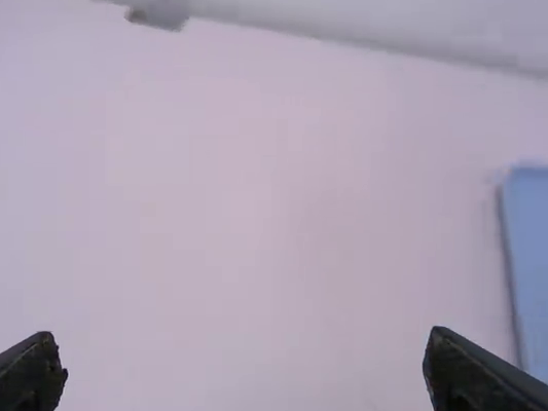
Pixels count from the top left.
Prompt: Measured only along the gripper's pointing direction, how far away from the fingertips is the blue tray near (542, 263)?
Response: Roughly 6.9 in

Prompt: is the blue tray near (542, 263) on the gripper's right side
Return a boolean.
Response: True

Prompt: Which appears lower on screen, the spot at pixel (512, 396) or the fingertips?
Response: The spot at pixel (512, 396)

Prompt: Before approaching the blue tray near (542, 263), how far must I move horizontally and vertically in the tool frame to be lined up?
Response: Right: 8.7 in, down: 3.7 in

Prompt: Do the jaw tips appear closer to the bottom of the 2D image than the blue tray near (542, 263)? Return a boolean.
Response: True

